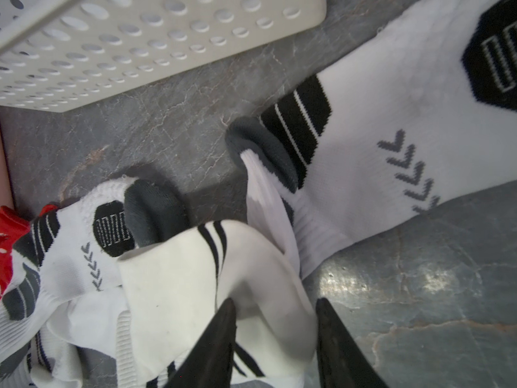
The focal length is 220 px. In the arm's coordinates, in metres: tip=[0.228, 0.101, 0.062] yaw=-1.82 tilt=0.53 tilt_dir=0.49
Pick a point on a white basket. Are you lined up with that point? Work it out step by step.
White basket: pixel (59, 59)
Where the gripper would land: (274, 312)
Gap right in the image ≈ -0.130 m
Gap up in the image ≈ 0.114 m
Image right, in the arm's axes = (cos(yaw), sin(yaw)) = (cos(-1.82), sin(-1.82)) = (-0.247, -0.969)
Image up, in the arm's axes = (-sin(yaw), cos(yaw)) = (0.969, -0.247)
Move = gap right · image right + gap up · image up = -0.130 · (-0.247, -0.969) + 0.114 · (0.969, -0.247) = (0.143, 0.098) m
Target = tip + move = (0.228, 0.101) + (0.143, 0.098) = (0.371, 0.199) m
Length of the move = √(0.143² + 0.098²) = 0.173 m
Lined up (within 0.02 m)? 0.173 ≥ 0.02, so no
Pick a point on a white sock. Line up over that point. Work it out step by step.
White sock: pixel (389, 138)
Where the gripper would land: (274, 312)
Gap right in the image ≈ 0.046 m
Gap up in the image ≈ 0.074 m
Image right, in the arm's axes = (cos(yaw), sin(yaw)) = (cos(-1.82), sin(-1.82)) = (-0.247, -0.969)
Image up, in the arm's axes = (-sin(yaw), cos(yaw)) = (0.969, -0.247)
Move = gap right · image right + gap up · image up = 0.046 · (-0.247, -0.969) + 0.074 · (0.969, -0.247) = (0.060, -0.063) m
Target = tip + move = (0.228, 0.101) + (0.060, -0.063) = (0.288, 0.038) m
Length of the move = √(0.060² + (-0.063)²) = 0.087 m
Lined up before the move (within 0.02 m)? 0.087 ≥ 0.02, so no
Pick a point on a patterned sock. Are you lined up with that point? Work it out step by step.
Patterned sock: pixel (64, 256)
Where the gripper would land: (274, 312)
Gap right in the image ≈ -0.242 m
Gap up in the image ≈ -0.026 m (measured in the arm's xy plane; from this camera angle, the point appears above the landing spot)
Image right, in the arm's axes = (cos(yaw), sin(yaw)) = (cos(-1.82), sin(-1.82)) = (-0.247, -0.969)
Image up, in the arm's axes = (-sin(yaw), cos(yaw)) = (0.969, -0.247)
Move = gap right · image right + gap up · image up = -0.242 · (-0.247, -0.969) + (-0.026) · (0.969, -0.247) = (0.035, 0.241) m
Target = tip + move = (0.228, 0.101) + (0.035, 0.241) = (0.263, 0.342) m
Length of the move = √(0.035² + 0.241²) = 0.244 m
Lined up (within 0.02 m)? 0.244 ≥ 0.02, so no
